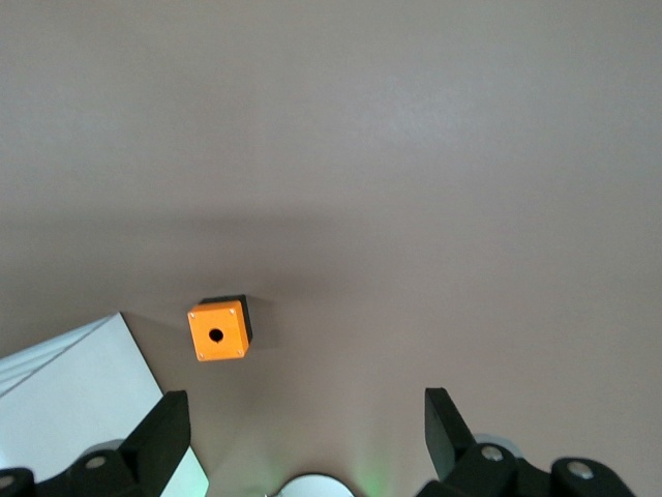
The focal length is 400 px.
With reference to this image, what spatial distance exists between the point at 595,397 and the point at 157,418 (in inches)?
29.26

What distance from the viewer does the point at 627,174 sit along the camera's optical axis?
1.867 feet

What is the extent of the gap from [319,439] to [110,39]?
0.704 m

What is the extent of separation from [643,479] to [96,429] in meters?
0.875

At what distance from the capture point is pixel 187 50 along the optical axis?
55.6 cm

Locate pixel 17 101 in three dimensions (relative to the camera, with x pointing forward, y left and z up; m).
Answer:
(0.582, 0.464, 0.217)

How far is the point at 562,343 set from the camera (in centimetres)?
63.5

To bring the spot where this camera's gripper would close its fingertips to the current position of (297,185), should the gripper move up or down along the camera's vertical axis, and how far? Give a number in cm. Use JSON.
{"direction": "up", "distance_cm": 15.5}

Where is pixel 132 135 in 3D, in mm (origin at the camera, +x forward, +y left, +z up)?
(587, 296, 170)

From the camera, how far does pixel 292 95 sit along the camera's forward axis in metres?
0.564

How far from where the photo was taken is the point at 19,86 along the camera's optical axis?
22.71 inches

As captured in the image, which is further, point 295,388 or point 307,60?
point 295,388

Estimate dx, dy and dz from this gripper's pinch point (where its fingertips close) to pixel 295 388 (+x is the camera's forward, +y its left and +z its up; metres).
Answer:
(0.512, 0.054, -0.174)

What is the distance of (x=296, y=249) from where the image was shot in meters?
0.618

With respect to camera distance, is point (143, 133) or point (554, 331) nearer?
point (143, 133)

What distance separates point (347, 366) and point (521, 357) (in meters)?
0.284

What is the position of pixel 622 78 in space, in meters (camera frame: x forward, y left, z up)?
(0.540, -0.393, 0.234)

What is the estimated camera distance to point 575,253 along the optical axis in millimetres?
600

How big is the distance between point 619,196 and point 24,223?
90.6 centimetres

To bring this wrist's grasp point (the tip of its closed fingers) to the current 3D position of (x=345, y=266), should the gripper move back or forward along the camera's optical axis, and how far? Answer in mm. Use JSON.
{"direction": "forward", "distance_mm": 457}

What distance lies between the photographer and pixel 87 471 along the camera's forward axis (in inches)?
3.91

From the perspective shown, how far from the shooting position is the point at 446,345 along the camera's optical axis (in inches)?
25.37

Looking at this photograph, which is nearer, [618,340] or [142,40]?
[142,40]

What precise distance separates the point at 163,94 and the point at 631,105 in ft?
2.152

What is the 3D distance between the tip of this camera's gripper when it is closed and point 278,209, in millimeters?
462
